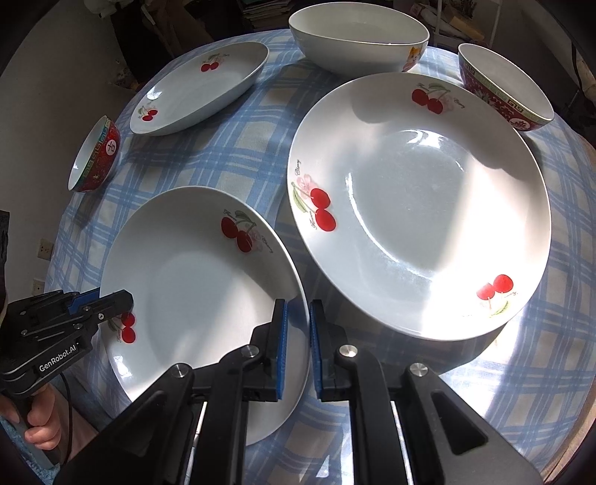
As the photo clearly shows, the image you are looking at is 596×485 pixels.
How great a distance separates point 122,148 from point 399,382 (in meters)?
0.38

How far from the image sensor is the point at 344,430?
11.1cm

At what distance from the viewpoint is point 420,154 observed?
13.9 centimetres

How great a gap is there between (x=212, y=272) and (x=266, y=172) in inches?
3.28

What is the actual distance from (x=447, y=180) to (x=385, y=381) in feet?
0.46

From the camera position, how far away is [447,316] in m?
0.10

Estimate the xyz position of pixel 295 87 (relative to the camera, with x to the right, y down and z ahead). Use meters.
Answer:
(-0.001, -0.151, 0.180)

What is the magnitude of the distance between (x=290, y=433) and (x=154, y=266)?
166 mm

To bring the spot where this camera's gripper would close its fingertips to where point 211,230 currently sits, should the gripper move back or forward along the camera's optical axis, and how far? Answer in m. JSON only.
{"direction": "forward", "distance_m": 0.027}

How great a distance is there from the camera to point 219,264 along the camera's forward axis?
15.5 centimetres

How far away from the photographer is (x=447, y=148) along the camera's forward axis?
0.446 feet

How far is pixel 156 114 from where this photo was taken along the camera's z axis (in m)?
0.22

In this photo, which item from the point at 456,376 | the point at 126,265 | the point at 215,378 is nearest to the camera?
the point at 215,378

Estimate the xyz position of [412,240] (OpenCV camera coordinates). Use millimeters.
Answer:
(71, -4, 130)

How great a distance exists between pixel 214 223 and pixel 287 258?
0.07m

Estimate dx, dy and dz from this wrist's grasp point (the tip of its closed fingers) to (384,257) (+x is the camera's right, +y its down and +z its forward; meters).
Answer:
(0.052, -0.031, 0.002)

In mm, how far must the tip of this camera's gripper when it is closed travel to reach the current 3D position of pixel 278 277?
23

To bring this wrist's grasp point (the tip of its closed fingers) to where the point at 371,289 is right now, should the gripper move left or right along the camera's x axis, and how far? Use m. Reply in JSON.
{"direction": "right", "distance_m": 0.039}

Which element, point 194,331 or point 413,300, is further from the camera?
point 194,331

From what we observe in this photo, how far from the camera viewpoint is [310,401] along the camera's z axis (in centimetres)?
12.1

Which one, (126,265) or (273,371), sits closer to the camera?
(273,371)

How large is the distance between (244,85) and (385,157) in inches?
5.66

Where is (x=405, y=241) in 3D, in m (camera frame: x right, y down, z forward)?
(0.067, -0.004, 0.130)

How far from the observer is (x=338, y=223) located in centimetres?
13.6

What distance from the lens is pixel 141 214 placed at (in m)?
0.15

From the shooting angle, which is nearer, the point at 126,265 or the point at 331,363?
the point at 331,363

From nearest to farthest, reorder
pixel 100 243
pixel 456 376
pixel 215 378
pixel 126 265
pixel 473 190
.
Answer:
pixel 215 378, pixel 456 376, pixel 473 190, pixel 126 265, pixel 100 243
